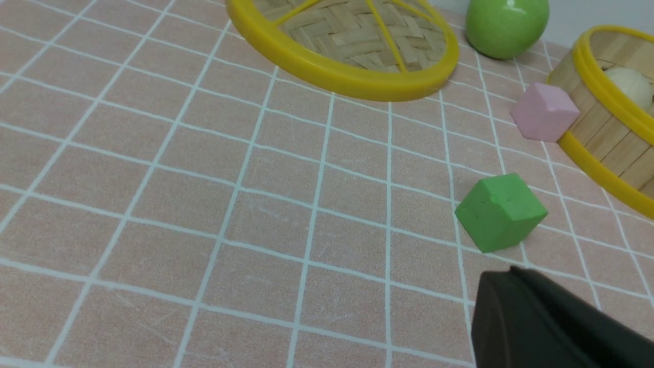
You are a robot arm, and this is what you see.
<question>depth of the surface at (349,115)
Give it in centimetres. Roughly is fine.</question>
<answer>34 cm</answer>
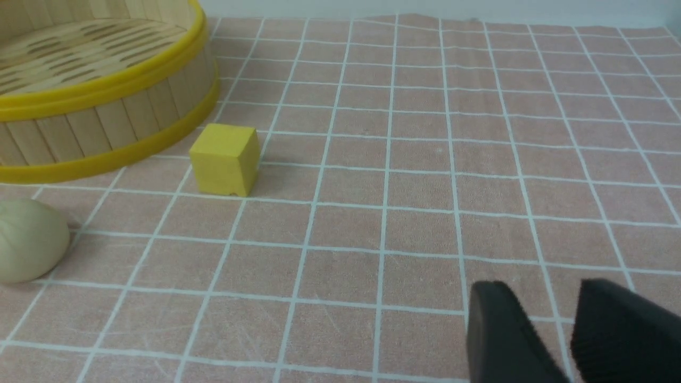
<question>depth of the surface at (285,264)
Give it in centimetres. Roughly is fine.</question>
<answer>29 cm</answer>
